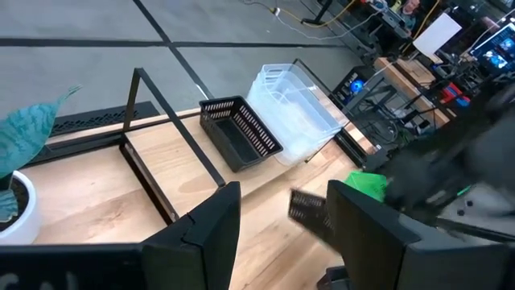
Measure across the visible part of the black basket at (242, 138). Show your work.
Physical size ≈ 10.6 cm
Opposite edges: (214, 144), (256, 115)
Size in the image = sqrt((256 - 214)^2 + (144 - 115)^2) = 51 px
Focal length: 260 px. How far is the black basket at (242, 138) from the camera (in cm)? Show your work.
Distance = focal length * physical size / size in the image = 260 * 10.6 / 51 = 54.0 cm
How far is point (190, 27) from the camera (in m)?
2.50
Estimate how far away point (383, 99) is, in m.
2.91
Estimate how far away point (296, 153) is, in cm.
56.1
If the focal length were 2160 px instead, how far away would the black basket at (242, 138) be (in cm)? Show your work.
Distance = focal length * physical size / size in the image = 2160 * 10.6 / 51 = 448.9 cm
